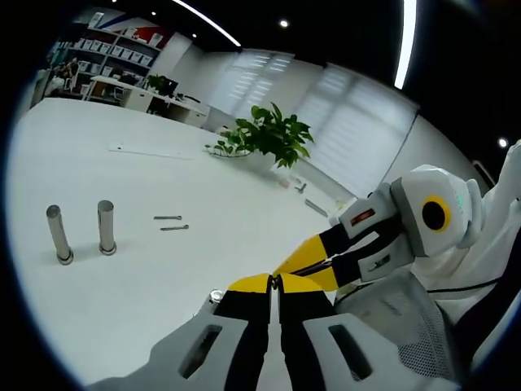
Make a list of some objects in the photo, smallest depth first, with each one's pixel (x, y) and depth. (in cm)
- green potted plant: [281, 139]; 80.3 cm
- white desk: [140, 99]; 176.3 cm
- green potted plant: [155, 82]; 209.2 cm
- white window blind: [358, 126]; 215.5 cm
- black computer monitor: [168, 89]; 258.4 cm
- white window blind: [244, 85]; 311.8 cm

